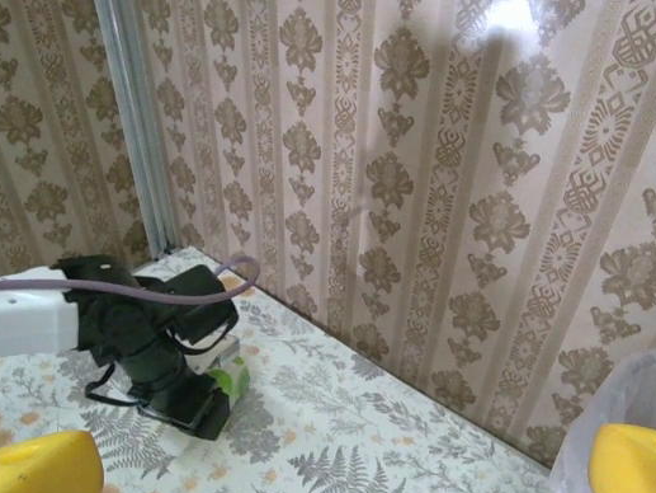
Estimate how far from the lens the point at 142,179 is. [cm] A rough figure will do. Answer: 92 cm
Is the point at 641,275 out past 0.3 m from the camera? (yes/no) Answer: Yes
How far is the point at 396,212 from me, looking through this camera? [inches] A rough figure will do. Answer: 24 in
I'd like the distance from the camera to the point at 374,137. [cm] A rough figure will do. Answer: 59 cm
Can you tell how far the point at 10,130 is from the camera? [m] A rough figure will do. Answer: 0.73 m
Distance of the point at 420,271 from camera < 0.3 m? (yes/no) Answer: No
